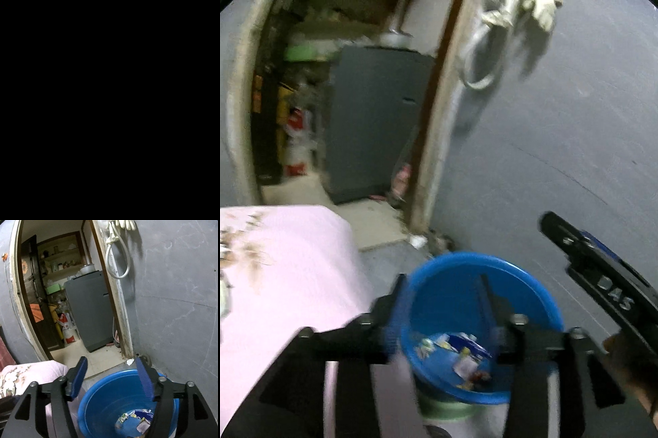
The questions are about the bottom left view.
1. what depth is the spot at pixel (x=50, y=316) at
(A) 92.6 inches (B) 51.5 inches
B
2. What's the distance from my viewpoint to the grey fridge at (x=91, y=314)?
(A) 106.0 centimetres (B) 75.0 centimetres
A
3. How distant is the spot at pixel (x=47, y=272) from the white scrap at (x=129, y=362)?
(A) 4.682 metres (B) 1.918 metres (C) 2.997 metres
B
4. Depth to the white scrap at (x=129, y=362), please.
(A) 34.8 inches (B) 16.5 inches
A
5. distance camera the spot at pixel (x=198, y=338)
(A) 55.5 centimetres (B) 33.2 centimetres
B
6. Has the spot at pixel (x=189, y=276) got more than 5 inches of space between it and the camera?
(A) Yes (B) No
A
